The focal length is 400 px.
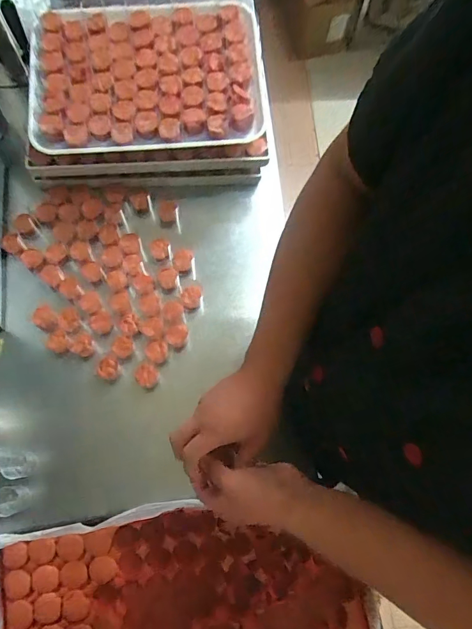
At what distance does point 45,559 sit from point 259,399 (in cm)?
45.9

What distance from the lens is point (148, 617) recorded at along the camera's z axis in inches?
21.93

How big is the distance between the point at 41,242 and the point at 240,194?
0.411 metres

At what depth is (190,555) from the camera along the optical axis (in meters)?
0.591

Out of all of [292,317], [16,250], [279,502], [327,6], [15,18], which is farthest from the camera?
[327,6]

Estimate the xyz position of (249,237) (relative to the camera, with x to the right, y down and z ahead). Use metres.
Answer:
(0.024, -0.146, 0.833)

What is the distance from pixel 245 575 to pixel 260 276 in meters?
0.526

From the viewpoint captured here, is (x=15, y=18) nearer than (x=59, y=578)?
No

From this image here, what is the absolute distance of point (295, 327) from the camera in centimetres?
44.2

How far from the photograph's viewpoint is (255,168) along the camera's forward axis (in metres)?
0.811

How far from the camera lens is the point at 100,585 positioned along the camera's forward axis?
0.563 metres

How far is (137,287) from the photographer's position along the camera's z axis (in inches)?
29.08

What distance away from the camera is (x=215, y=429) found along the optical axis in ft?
1.396

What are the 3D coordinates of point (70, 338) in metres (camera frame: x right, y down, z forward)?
(-0.301, 0.047, 0.705)

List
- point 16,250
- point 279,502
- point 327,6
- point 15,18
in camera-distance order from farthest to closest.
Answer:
point 327,6, point 15,18, point 16,250, point 279,502

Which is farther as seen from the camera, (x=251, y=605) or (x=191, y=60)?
(x=191, y=60)

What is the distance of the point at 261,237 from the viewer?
0.834 m

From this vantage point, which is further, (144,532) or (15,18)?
(15,18)

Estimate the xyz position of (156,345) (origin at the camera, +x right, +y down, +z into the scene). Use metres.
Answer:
(-0.143, 0.058, 0.701)

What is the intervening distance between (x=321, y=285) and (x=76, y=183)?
59.9 centimetres

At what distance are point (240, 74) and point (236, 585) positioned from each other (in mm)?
880

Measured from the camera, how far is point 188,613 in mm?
564

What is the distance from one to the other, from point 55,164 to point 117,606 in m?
0.767
